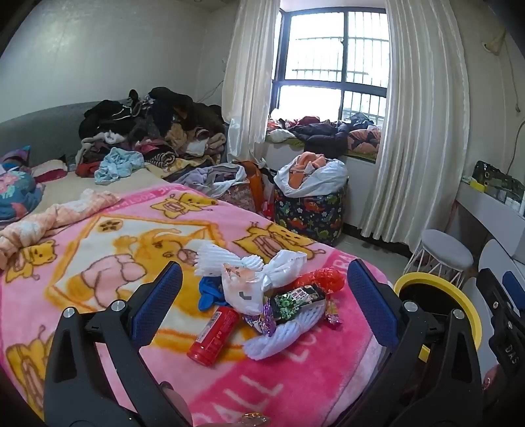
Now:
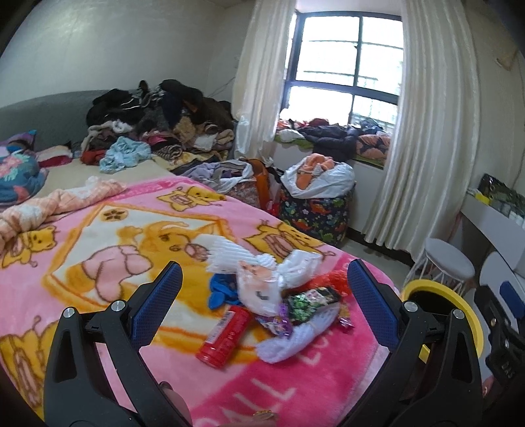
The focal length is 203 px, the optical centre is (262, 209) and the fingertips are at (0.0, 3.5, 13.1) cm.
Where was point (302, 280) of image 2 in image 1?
[288, 280]
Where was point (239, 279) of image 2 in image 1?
[223, 281]
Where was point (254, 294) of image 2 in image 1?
[237, 295]
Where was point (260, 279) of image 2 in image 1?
[243, 280]
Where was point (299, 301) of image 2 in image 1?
[285, 300]
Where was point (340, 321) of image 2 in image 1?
[327, 318]
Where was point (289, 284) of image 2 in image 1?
[274, 283]
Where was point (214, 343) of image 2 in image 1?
[202, 342]
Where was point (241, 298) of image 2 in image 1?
[227, 299]
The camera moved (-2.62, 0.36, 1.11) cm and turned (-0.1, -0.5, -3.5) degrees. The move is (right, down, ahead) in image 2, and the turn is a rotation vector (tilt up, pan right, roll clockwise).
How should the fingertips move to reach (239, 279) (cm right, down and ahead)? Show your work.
In image 1: (223, 281)
Lens distortion: too large to triangulate
Depth by eye ≈ 24.4 cm
Right of the camera ≈ -2.9 cm
Down from the camera ≈ 8.9 cm
Offset = (right, down, depth) - fingertips = (-2.9, 8.9, 24.4) - (0.0, 3.5, 13.1) = (-2.9, 5.4, 11.3) cm
Would closing now pinch that exact spot? no
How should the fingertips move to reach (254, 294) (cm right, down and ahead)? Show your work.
In image 1: (237, 295)
Lens distortion: too large to triangulate
Depth by eye ≈ 22.7 cm
Right of the camera ≈ -1.0 cm
Down from the camera ≈ 10.3 cm
Offset = (right, down, depth) - fingertips = (-1.0, 10.3, 22.7) - (0.0, 3.5, 13.1) = (-1.0, 6.8, 9.6) cm
Would closing now pinch that exact spot? no
